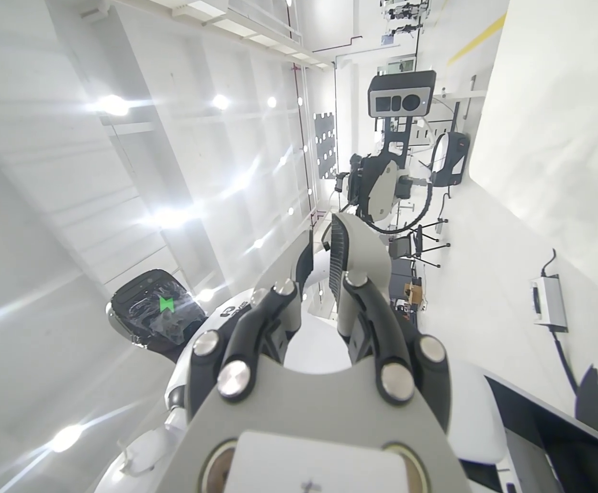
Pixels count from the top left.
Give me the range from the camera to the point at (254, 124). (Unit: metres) 5.293 metres or so.
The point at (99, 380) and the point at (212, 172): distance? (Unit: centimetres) approx 366.9 centimetres
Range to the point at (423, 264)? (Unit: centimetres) Approximately 441.8 centimetres.
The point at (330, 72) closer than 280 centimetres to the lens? no
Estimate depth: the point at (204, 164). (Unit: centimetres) It's about 420.3 centimetres away.
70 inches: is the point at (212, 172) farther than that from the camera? yes
